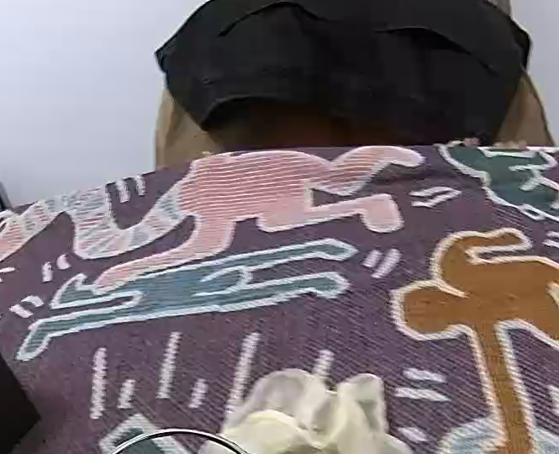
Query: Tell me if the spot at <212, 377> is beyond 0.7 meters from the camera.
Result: Nope
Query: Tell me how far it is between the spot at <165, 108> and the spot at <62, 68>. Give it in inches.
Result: ~45.8 inches
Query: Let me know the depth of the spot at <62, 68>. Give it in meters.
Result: It's about 1.605 meters away.
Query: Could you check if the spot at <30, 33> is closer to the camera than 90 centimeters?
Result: Nope
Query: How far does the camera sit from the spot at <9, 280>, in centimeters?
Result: The depth is 41.1 centimeters.
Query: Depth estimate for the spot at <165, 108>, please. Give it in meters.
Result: Close to 0.668 meters.
